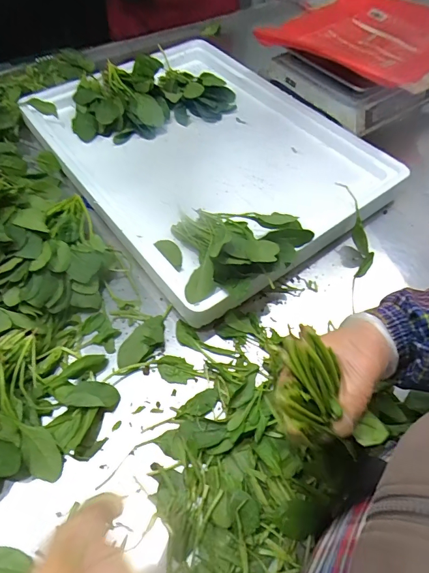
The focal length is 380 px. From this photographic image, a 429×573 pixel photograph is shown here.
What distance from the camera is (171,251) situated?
1.835 ft

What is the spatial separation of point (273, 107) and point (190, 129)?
18.5cm

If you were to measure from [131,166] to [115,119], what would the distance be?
108mm

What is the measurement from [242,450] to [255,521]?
0.07 meters

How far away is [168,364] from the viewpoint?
1.598 ft

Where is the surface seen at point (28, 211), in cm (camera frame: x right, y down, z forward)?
(-25.8, -10.3, 52.9)

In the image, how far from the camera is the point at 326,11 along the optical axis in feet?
2.36

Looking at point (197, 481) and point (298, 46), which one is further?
point (298, 46)

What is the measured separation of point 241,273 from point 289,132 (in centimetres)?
39.1

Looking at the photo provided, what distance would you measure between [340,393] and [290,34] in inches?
27.04

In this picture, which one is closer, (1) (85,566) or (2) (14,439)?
(1) (85,566)

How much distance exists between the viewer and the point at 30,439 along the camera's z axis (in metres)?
0.42

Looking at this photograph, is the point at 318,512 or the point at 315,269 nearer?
the point at 318,512

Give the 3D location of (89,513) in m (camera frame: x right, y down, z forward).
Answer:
(-0.070, 0.126, 0.213)

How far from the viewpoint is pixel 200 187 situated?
0.66 meters

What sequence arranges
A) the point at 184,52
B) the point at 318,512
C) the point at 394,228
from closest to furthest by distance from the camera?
the point at 318,512 < the point at 184,52 < the point at 394,228

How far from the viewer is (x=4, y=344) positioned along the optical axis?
1.471 ft

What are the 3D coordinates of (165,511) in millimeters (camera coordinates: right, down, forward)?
(-50, 230, 391)

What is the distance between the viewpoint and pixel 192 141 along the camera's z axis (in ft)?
2.37

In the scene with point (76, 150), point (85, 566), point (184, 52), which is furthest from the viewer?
point (184, 52)

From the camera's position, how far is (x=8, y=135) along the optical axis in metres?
0.73

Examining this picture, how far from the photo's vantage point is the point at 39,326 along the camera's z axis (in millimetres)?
489

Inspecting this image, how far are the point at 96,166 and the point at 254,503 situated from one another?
22.37 inches
